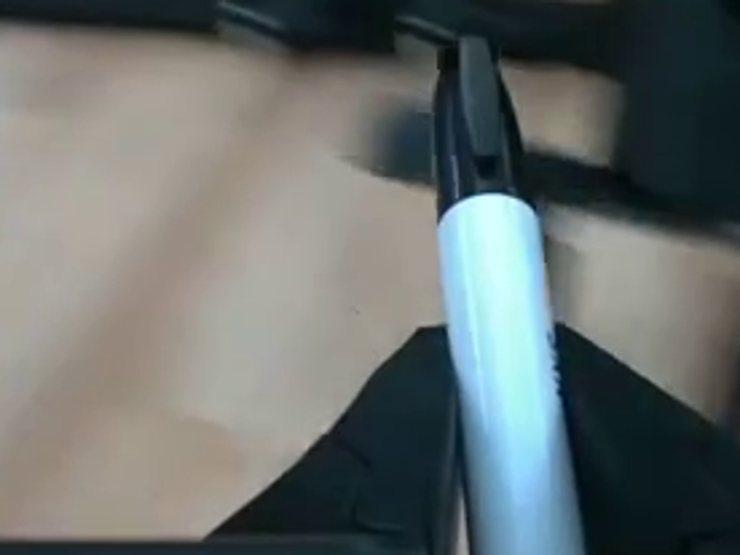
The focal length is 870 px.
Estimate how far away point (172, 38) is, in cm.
52.9
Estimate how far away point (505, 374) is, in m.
0.09
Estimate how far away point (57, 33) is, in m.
0.53
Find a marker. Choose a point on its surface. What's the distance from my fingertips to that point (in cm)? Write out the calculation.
Where the fingertips would meet: pixel (501, 369), depth ≈ 11.0 cm
Marker: pixel (518, 481), depth ≈ 8.1 cm
Ahead = object depth - fingertip depth = 8.1 - 11.0 = -2.9 cm
Right of the fingertips ≈ -0.1 cm
Down from the fingertips ≈ 0.5 cm
Distance = √(ahead² + right² + down²) = √((-2.9)² + (-0.1)² + 0.5²) = 2.9 cm
